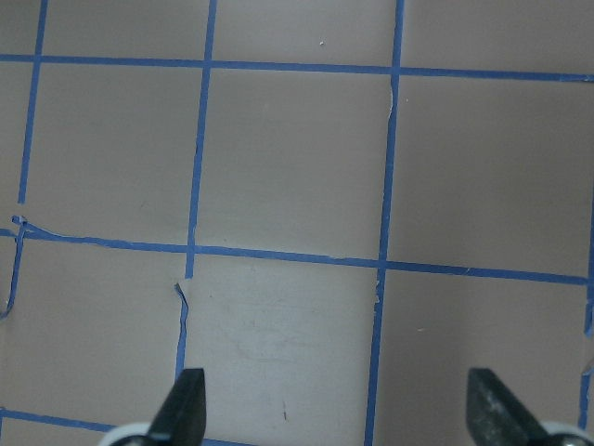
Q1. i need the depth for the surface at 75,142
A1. 57.2 cm.

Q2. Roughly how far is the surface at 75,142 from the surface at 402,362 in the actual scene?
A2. 50.8 cm.

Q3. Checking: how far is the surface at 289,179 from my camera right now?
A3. 54.1 cm.

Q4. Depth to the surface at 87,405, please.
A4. 55.4 cm.

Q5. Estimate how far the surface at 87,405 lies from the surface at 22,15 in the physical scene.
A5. 53.5 cm.

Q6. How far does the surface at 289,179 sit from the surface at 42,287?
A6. 35.8 cm.

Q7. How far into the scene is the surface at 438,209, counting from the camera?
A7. 52.1 cm.

